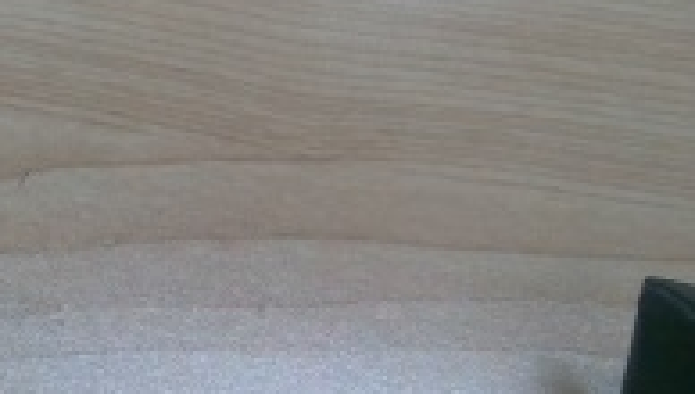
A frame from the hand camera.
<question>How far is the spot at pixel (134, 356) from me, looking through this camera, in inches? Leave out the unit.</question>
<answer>3.9</answer>
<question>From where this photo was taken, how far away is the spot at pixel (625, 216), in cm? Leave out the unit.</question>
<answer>12.5</answer>
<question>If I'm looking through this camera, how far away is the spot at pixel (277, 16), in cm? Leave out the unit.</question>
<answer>13.6</answer>
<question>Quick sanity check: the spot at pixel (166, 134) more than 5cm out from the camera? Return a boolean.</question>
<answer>True</answer>
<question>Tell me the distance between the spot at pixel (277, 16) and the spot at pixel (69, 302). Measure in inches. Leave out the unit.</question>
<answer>2.4</answer>
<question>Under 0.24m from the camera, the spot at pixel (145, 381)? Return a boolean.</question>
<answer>True</answer>
